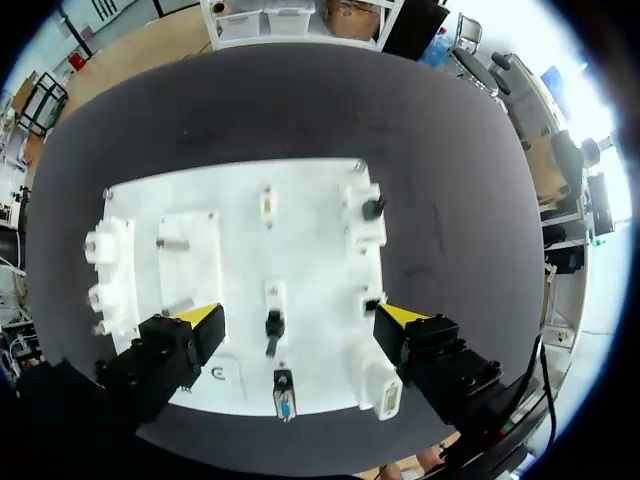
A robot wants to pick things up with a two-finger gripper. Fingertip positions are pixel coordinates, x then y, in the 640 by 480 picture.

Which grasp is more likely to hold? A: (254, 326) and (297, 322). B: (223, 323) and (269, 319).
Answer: A

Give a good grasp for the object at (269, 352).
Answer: [[252, 326], [299, 322]]

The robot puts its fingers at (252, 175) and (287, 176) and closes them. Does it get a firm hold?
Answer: No

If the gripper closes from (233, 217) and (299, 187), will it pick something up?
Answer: Yes

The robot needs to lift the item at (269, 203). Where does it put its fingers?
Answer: [[249, 205], [290, 203]]

